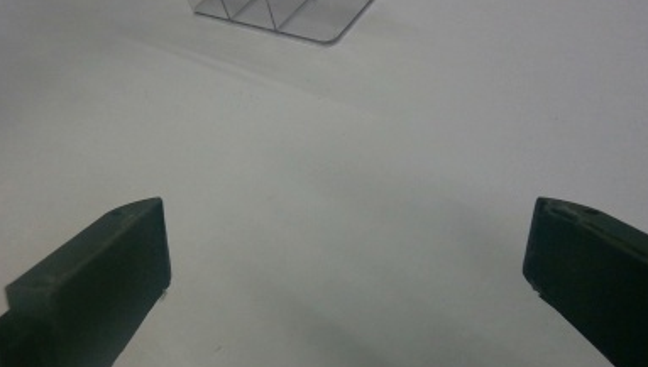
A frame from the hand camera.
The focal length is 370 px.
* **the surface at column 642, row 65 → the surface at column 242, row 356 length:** 22 cm
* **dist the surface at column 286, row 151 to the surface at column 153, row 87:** 11 cm
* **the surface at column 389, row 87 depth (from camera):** 20 cm
